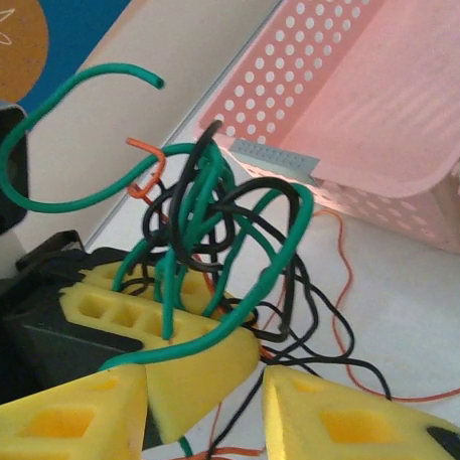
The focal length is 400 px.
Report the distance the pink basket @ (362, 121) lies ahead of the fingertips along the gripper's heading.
25.8 centimetres
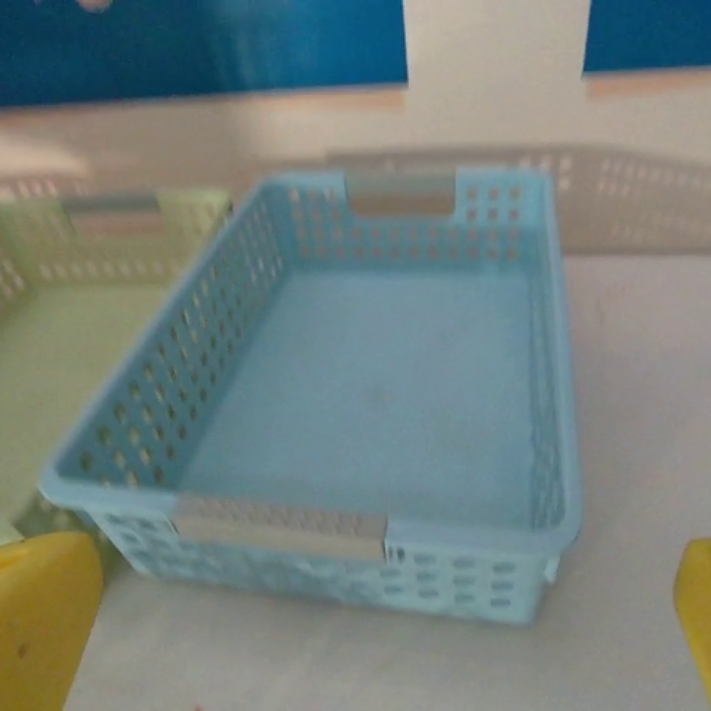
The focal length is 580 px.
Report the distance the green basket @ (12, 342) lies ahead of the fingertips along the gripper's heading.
32.7 centimetres
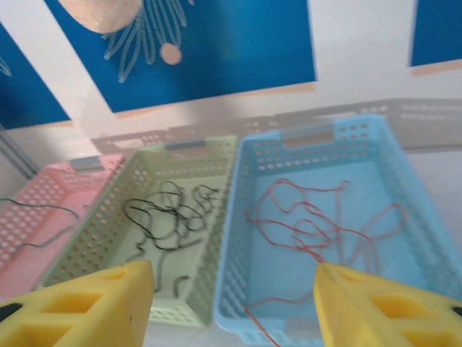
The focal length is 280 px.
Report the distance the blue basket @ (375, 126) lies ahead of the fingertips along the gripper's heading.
31.9 centimetres
